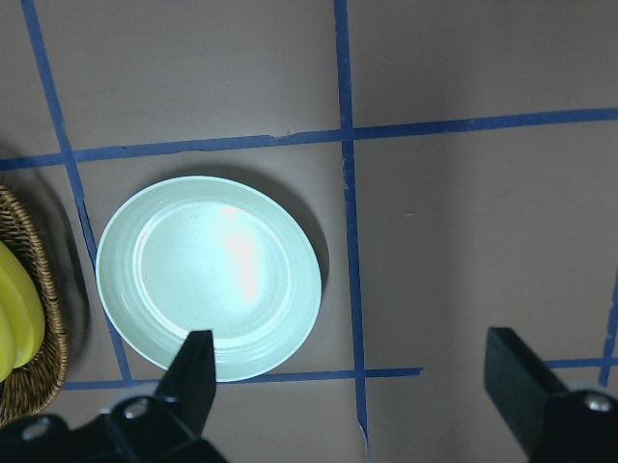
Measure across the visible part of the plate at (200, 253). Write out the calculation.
Real size ≈ 19.4 cm
Opposite edges: (98, 251), (319, 301)
Apparent size = sqrt((319 - 98)^2 + (301 - 251)^2) = 227 px
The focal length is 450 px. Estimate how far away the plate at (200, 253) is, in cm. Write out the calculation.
Depth = focal length * real size / apparent size = 450 * 19.4 / 227 = 38.5 cm
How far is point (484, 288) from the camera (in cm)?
41.0
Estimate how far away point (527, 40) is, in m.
0.34
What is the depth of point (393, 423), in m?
0.47
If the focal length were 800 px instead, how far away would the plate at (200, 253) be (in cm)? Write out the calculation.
Depth = focal length * real size / apparent size = 800 * 19.4 / 227 = 68.4 cm
